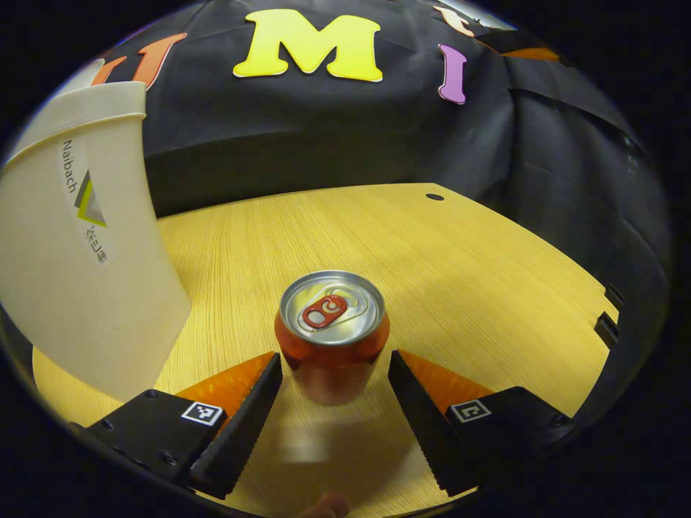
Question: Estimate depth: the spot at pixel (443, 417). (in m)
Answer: Roughly 0.067m

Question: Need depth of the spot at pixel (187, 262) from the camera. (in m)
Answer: Roughly 0.285m

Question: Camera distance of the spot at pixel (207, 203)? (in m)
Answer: Roughly 0.457m

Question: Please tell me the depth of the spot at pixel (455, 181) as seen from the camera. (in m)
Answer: Roughly 0.685m

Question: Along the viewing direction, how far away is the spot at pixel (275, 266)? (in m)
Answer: Roughly 0.286m

